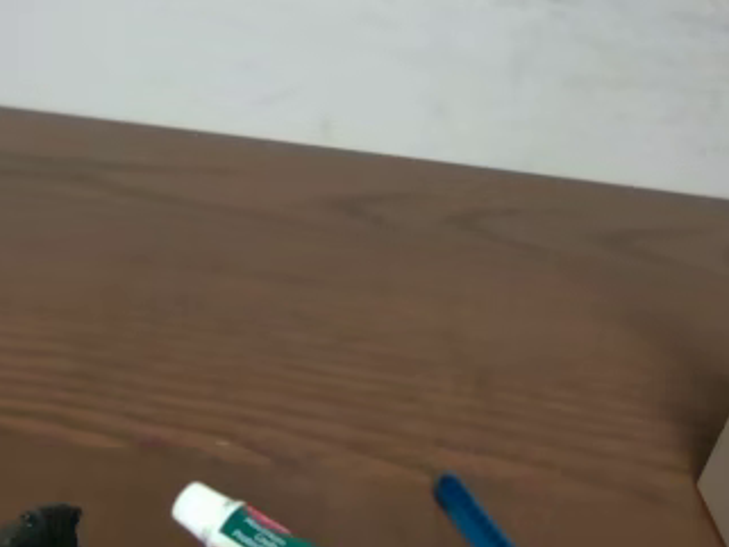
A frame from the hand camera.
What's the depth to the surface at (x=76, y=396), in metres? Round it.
It's about 0.35 m away.

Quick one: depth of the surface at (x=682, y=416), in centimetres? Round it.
Estimated at 37 cm.

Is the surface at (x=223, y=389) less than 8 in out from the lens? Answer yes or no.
no

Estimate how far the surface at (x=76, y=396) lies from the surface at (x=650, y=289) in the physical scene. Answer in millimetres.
Roughly 349 mm.

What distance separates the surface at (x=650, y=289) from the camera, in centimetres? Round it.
Its depth is about 48 cm.

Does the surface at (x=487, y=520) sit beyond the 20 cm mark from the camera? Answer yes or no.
yes

